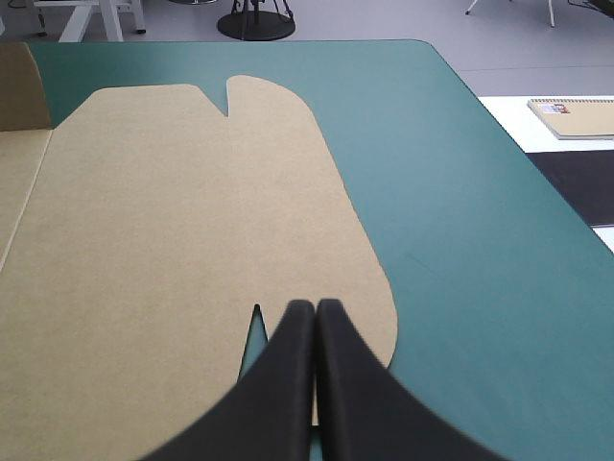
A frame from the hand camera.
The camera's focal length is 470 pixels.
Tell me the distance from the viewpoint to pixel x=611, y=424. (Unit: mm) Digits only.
312
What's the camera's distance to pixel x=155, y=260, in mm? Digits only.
379
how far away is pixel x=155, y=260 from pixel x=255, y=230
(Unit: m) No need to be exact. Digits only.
0.09
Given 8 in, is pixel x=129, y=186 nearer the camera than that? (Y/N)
N
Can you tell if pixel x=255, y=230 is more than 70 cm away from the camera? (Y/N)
N
